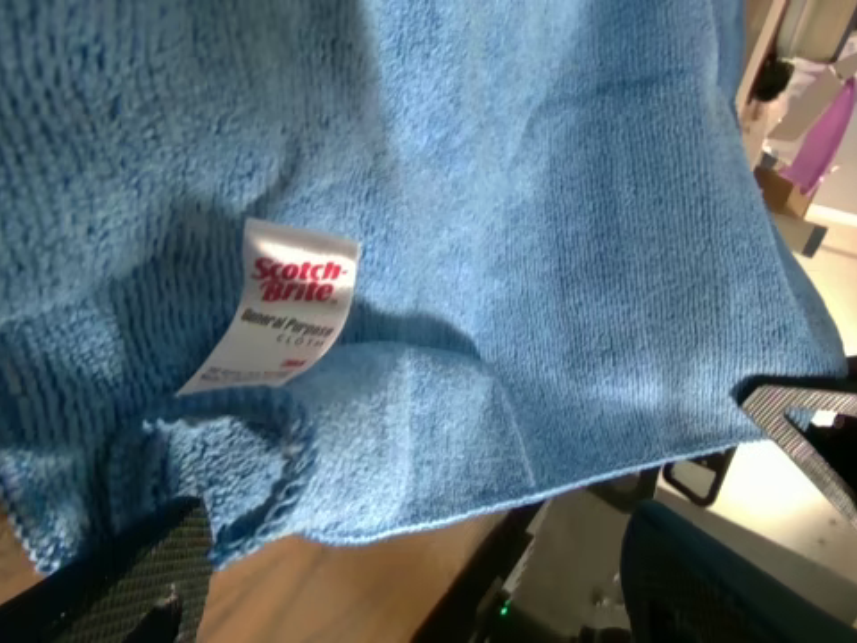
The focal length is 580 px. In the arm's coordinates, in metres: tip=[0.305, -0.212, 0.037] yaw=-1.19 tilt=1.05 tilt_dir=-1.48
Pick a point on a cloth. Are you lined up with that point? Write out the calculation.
Cloth: pixel (491, 136)
Spot straight below the gripper: (305, 471)
Error right in the picture ≈ 0.114 m
Error up in the picture ≈ 0.017 m
Picture right, in the arm's axes = (cos(yaw), sin(yaw)) = (cos(-1.19), sin(-1.19)) = (0.372, -0.928)
Picture up, in the arm's axes = (-sin(yaw), cos(yaw)) = (0.928, 0.372)
Move = error right * picture right + error up * picture up = 0.114 * (0.372, -0.928) + 0.017 * (0.928, 0.372) = (0.058, -0.099) m
Goal = tip + move = (0.305, -0.212) + (0.058, -0.099) = (0.363, -0.311) m
Distance to move = sqrt(0.058^2 + (-0.099)^2) = 0.115 m
Lined up (within 0.02 m)? 0.115 >= 0.02, so no
